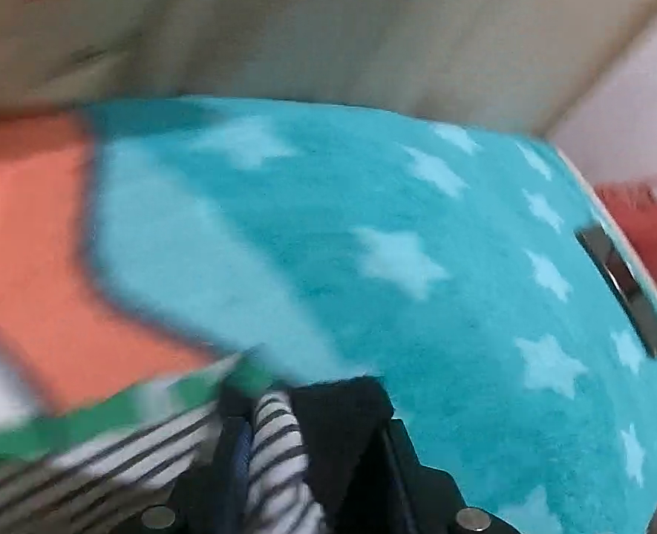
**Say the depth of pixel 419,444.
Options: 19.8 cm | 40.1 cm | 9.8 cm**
19.8 cm

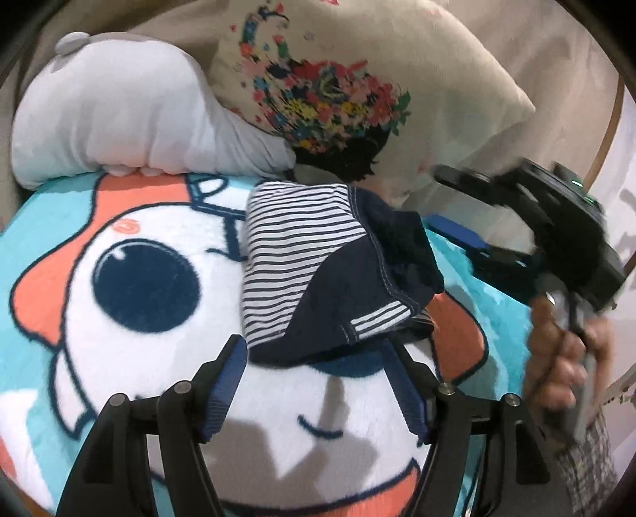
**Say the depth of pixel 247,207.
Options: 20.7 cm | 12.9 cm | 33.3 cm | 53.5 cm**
20.7 cm

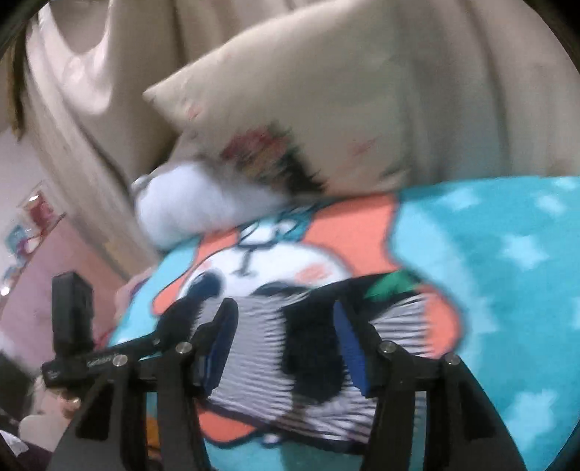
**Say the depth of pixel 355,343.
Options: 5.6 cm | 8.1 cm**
8.1 cm

